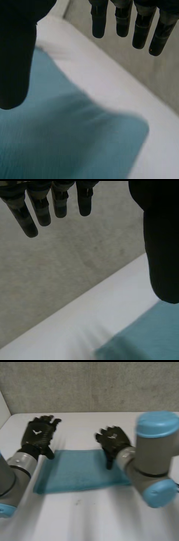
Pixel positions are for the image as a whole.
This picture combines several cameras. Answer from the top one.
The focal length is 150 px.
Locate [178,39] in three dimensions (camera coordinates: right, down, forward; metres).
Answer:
(0.336, -0.189, 0.542)

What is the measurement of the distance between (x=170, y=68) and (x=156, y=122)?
0.808 feet

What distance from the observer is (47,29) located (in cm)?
58.3

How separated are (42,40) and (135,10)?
0.416 metres

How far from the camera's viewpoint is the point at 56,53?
0.468 metres

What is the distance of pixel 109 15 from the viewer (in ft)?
2.296

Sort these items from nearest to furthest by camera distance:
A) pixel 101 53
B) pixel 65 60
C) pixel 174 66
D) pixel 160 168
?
1. pixel 160 168
2. pixel 65 60
3. pixel 174 66
4. pixel 101 53

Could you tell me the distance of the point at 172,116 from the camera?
0.556 metres

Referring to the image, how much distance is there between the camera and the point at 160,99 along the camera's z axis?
0.610 metres

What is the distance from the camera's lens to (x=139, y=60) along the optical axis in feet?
2.106

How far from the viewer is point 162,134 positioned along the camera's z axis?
42.4cm

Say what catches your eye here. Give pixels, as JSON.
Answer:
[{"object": "towel", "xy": [68, 142]}]

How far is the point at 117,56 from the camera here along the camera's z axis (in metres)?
0.705

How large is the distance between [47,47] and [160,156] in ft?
1.444

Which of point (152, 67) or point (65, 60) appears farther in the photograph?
point (152, 67)

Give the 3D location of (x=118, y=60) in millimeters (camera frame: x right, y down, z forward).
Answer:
(141, -139, 702)

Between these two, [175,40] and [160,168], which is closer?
[160,168]

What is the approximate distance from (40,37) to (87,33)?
0.356 meters
